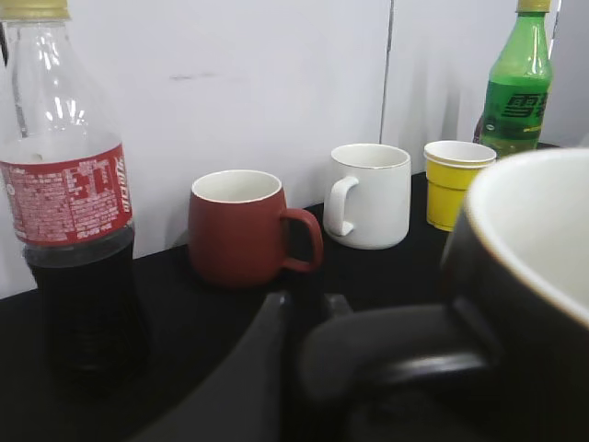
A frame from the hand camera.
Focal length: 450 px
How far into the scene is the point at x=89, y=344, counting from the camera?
26.3 cm.

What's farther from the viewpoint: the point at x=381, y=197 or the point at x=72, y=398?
The point at x=381, y=197.

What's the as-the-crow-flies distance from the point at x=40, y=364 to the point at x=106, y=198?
14.6 cm.

